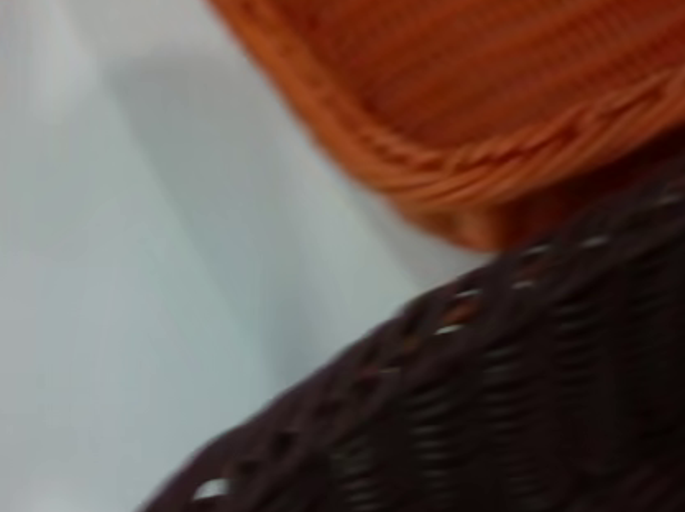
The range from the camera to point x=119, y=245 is 33 cm.
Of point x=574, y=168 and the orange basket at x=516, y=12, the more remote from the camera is the orange basket at x=516, y=12.
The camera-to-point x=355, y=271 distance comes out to 32 cm.
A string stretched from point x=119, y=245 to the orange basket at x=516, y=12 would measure 16 cm.
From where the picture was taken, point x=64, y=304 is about 32 cm away.
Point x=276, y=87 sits 25 cm from the camera.
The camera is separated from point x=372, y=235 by 33 cm.
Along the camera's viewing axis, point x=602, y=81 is 34 cm out.
